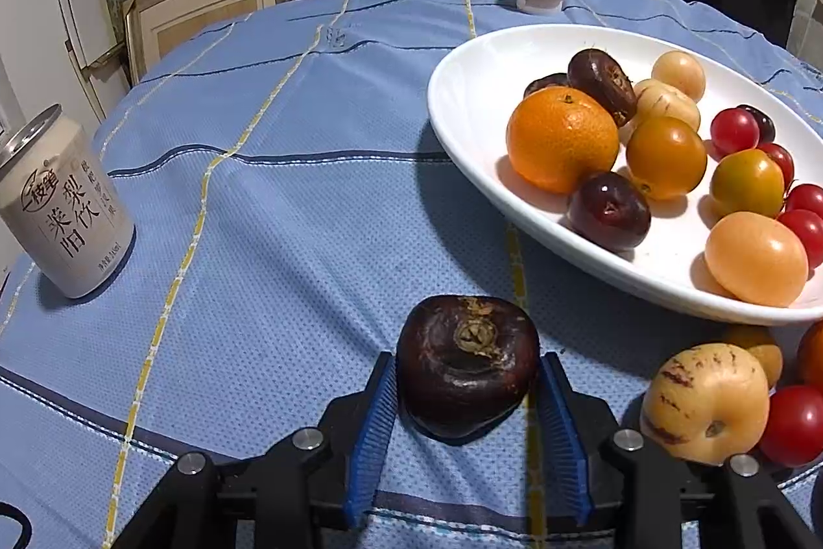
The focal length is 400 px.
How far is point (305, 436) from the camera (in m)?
0.076
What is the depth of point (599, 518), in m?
0.061
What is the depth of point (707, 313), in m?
0.102
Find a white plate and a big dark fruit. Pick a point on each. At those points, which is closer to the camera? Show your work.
White plate: at (478, 83), depth ≈ 20.4 cm
Big dark fruit: at (467, 353), depth ≈ 10.9 cm
Comparison: 10.9 < 20.4
Closer to the camera: big dark fruit
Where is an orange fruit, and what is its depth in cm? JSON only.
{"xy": [561, 139], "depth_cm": 14.0}
